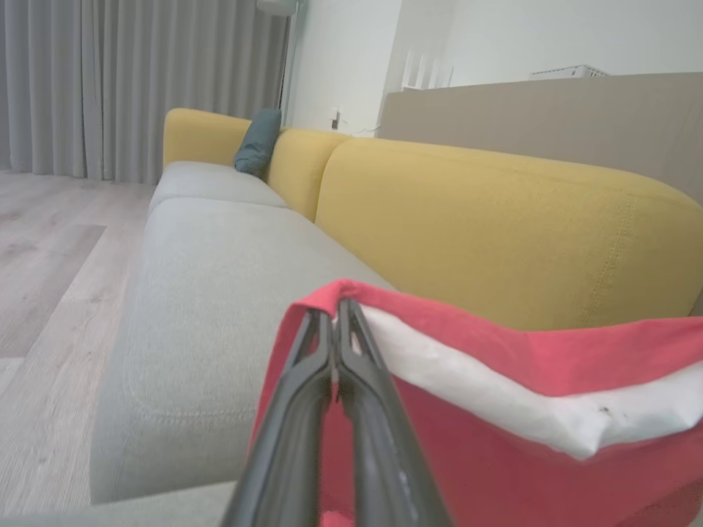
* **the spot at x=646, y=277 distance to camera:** 0.52 metres
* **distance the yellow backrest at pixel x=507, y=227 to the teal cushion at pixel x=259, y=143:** 1.84 metres
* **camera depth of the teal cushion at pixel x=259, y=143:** 2.15 metres
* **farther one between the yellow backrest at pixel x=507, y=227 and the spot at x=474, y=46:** the spot at x=474, y=46
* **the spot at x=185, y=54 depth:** 2.95 metres
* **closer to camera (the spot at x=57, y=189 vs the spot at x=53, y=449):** the spot at x=53, y=449
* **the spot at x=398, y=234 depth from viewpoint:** 0.93 metres
